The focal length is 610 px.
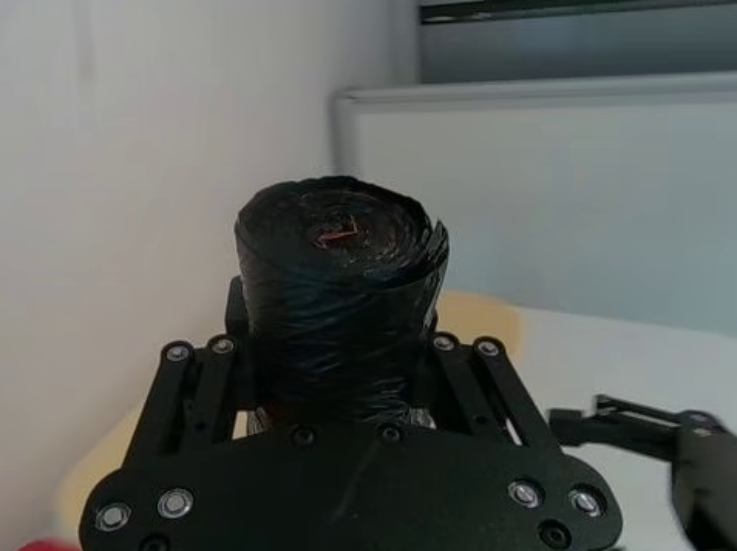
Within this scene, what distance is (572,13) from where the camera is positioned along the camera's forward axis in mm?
1103

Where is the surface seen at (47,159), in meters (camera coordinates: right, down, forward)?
(-0.218, -0.078, 0.392)

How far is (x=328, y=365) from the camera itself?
0.494ft

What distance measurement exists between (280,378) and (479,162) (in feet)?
2.405

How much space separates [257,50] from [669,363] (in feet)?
1.898

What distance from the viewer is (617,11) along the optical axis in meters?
1.084

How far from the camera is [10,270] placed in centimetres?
38.3

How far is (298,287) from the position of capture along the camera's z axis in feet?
0.466

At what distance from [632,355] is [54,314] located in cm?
62.1

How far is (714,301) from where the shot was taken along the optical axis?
815 mm

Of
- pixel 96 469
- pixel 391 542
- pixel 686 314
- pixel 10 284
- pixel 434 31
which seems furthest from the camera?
pixel 434 31

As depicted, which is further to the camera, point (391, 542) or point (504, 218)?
point (504, 218)

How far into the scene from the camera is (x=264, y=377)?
0.517 feet

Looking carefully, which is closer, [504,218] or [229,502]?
[229,502]

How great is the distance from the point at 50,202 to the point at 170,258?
144 mm

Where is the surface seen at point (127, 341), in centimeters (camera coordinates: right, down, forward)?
(-20.4, 5.6, 50.3)

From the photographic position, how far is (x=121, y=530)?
103 millimetres

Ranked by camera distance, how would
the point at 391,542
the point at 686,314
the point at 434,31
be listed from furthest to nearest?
the point at 434,31 > the point at 686,314 > the point at 391,542

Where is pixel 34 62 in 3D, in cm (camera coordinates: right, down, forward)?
(-21.5, -13.7, 36.7)

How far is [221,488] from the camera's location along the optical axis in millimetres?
111

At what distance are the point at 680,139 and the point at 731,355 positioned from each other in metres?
0.261
